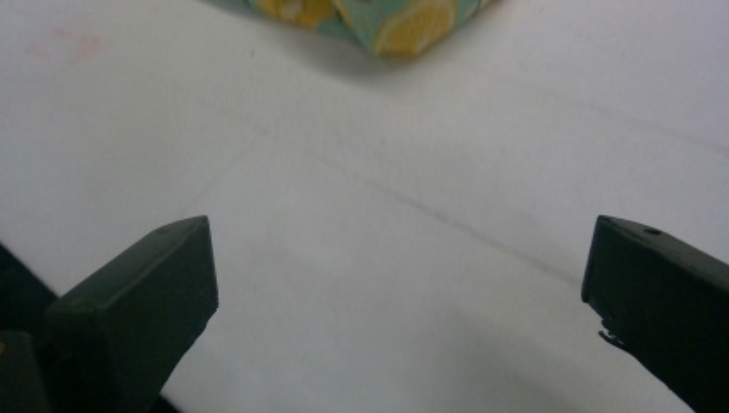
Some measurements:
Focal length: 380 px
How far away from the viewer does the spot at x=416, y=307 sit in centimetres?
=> 13.6
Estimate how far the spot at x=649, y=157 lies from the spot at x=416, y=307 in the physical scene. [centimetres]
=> 12.5
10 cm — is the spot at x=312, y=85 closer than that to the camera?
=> no
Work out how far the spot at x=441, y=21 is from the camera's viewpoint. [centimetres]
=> 19.7
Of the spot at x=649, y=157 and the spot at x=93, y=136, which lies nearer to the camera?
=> spot at x=649, y=157
